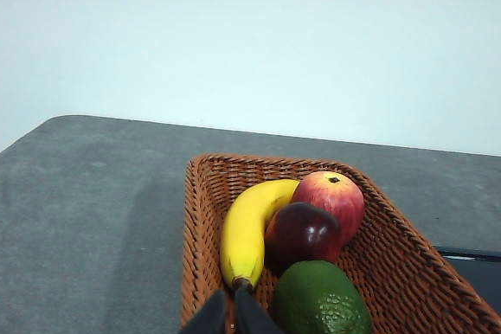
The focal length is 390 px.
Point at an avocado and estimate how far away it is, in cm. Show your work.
Location: (319, 309)
Endpoints: (272, 309), (367, 309)
Size in pixels = 367 − 272 = 95 px
Actual size ≈ 6.2 cm
Depth = focal length × actual size / size in pixels = 390 × 6.2 / 95 = 25.5 cm
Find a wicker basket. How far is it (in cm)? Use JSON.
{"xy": [436, 333], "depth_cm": 26.7}
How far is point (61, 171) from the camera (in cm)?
50.3
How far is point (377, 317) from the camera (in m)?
0.308
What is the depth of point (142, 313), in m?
0.299
